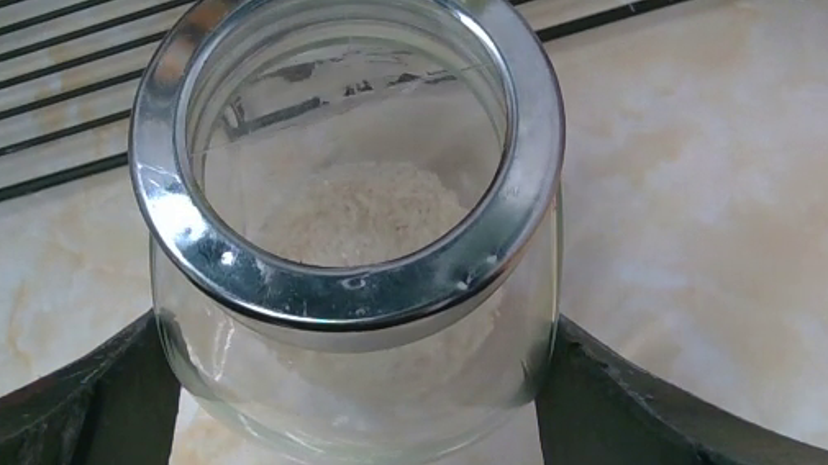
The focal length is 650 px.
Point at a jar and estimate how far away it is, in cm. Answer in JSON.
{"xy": [346, 121], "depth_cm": 12.3}
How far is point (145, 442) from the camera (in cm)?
11.8
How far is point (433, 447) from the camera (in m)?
0.123
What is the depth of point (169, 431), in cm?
13.3
